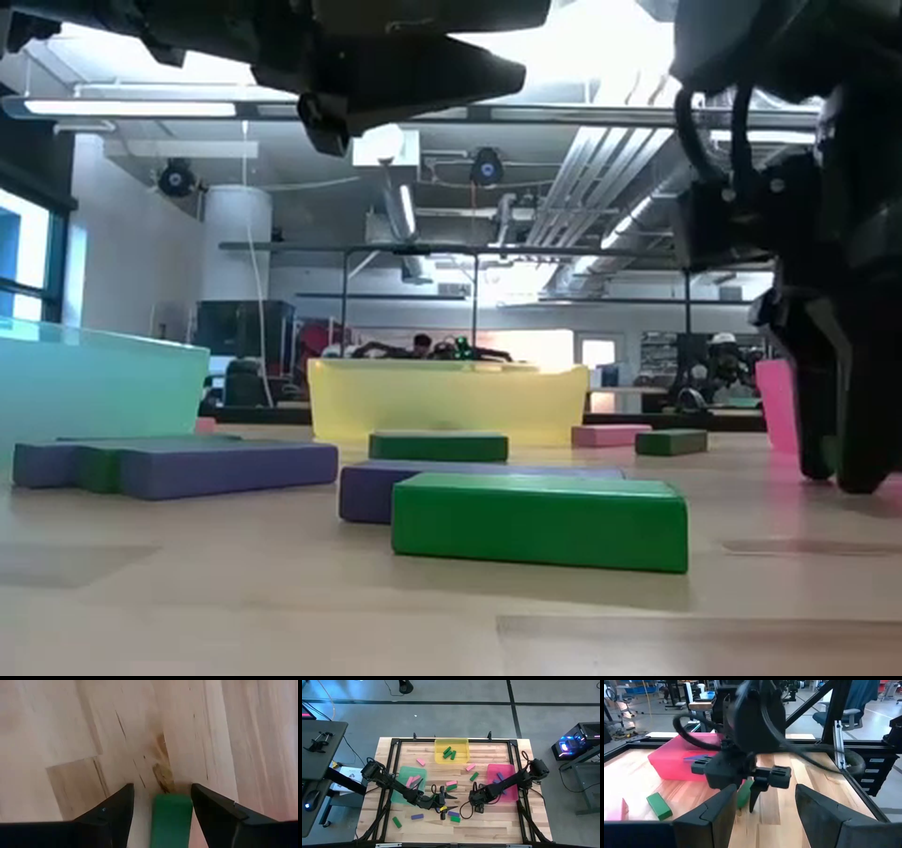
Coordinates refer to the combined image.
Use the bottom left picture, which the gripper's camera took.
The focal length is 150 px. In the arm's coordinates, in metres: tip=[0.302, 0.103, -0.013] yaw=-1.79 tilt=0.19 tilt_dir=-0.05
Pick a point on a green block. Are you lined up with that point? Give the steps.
Green block: pixel (172, 817)
Where the gripper would land: (166, 789)
Gap right in the image ≈ 0.003 m
Gap up in the image ≈ -0.014 m
Image right, in the arm's axes = (cos(yaw), sin(yaw)) = (cos(-1.79), sin(-1.79)) = (-0.217, -0.976)
Image up, in the arm's axes = (-sin(yaw), cos(yaw)) = (0.976, -0.217)
Move = gap right × image right + gap up × image up = 0.003 × (-0.217, -0.976) + (-0.014) × (0.976, -0.217) = (-0.014, 0.000) m
Target = tip + move = (0.302, 0.103) + (-0.014, 0.000) = (0.288, 0.103) m
Length of the move = √((-0.014)² + 0.000²) = 0.014 m
Lined up (within 0.02 m)? 0.014 < 0.02, so yes
